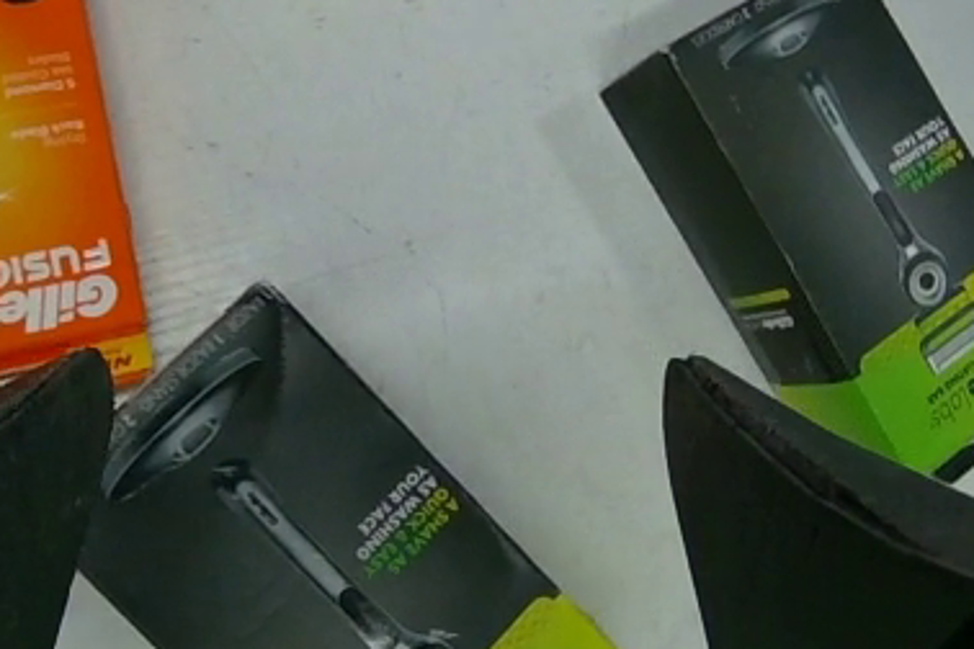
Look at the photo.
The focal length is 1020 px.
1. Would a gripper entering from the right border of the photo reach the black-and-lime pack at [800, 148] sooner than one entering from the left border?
yes
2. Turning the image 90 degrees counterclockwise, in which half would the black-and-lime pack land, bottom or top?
top
